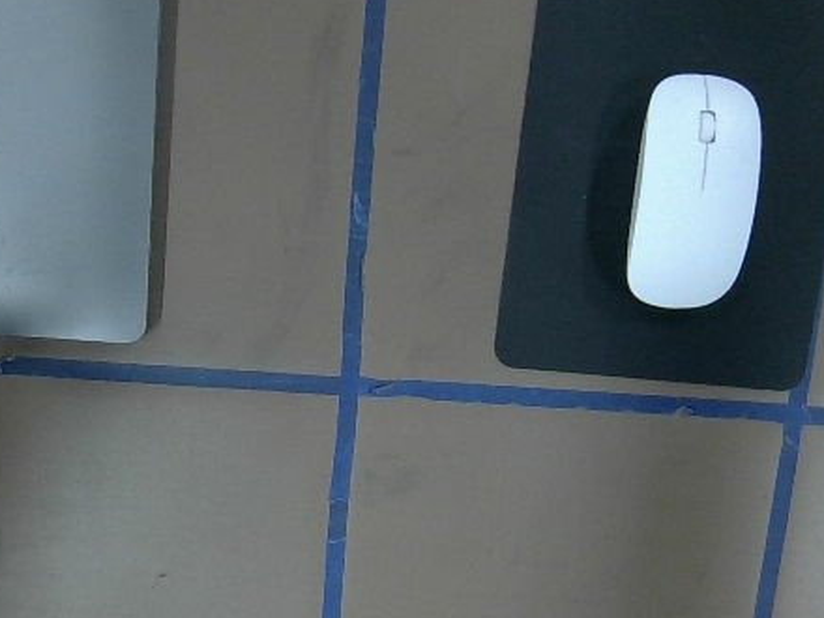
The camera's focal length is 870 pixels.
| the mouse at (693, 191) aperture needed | 6.0 centimetres |
